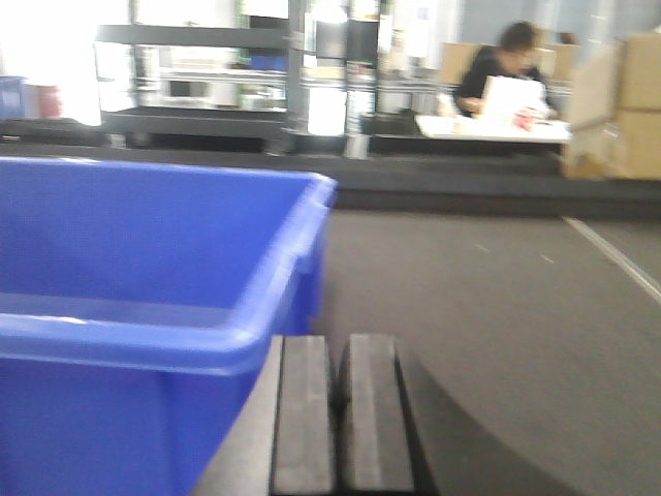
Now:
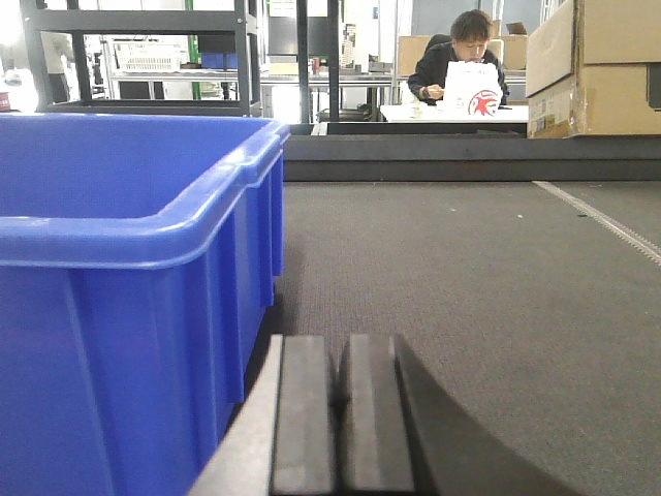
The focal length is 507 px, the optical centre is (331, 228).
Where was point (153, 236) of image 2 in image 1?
[226, 346]
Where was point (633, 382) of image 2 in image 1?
[632, 450]
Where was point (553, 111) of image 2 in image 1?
[593, 150]
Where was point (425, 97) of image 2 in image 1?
[465, 110]
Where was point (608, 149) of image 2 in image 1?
[643, 191]
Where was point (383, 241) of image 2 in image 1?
[413, 280]
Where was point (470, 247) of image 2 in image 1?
[495, 292]
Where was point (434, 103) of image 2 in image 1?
[474, 117]
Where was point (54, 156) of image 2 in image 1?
[124, 199]
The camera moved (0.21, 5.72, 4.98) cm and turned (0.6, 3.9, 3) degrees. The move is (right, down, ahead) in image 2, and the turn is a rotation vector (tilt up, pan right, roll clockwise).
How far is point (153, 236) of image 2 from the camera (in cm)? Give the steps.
Match in image 1: (226, 346)
Lens distortion: small
Without the rotation = (226, 346) rotated by (-0.6, -3.9, -3) degrees = (196, 360)
Parallax in y = 360 - 236 = 124 px
Pixels from centre = 360 - 228 = 132 px
Depth = (focal length * move down - pixels from centre * move ahead) / parallax = (507 * 5.72 - 132 * 4.98) / 124 = (2900.04 - 657.36) / 124 = 2242.68 / 124 = 18.1 cm
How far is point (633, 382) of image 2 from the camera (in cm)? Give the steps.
Match in image 1: (632, 450)
Lens distortion: small
Without the rotation = (632, 450) rotated by (-0.6, -3.9, -3) degrees = (599, 433)
Parallax in y = 433 - 382 = 51 px
Pixels from centre = 433 - 228 = 205 px
Depth = (focal length * move down - pixels from centre * move ahead) / parallax = (507 * 5.72 - 205 * 4.98) / 51 = (2900.04 - 1020.9) / 51 = 1879.14 / 51 = 36.8 cm
